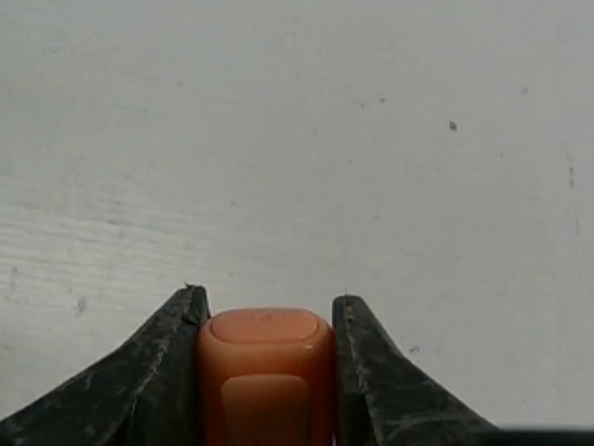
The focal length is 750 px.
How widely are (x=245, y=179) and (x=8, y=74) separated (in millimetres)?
125

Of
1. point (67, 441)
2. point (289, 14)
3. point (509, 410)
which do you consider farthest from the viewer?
point (509, 410)

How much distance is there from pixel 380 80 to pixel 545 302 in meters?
0.188

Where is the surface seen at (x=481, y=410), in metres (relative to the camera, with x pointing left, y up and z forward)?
(-0.114, -0.116, 0.458)

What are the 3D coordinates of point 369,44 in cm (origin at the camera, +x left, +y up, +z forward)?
(-4.2, 10.5, 43.8)

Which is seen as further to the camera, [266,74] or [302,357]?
[266,74]

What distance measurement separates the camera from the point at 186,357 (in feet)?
0.373

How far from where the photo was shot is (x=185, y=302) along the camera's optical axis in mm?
138

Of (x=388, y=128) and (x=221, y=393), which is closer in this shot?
(x=221, y=393)

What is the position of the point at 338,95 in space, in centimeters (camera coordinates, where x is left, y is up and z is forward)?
(-2.4, 7.2, 42.4)

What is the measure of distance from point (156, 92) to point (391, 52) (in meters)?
0.153

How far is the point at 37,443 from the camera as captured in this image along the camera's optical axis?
0.075 metres

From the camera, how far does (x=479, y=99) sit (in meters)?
0.480

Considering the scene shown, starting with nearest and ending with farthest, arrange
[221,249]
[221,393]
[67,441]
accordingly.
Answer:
1. [67,441]
2. [221,393]
3. [221,249]

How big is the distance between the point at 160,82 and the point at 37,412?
29.9 centimetres

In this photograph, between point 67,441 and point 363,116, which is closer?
point 67,441

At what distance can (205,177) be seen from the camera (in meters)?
0.377

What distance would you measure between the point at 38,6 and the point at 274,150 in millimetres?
135

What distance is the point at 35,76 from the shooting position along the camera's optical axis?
338mm

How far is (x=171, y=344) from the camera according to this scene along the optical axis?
11.2cm

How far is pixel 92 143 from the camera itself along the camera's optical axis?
349 millimetres

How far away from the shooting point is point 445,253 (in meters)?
0.454

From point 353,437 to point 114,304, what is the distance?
27.8 centimetres
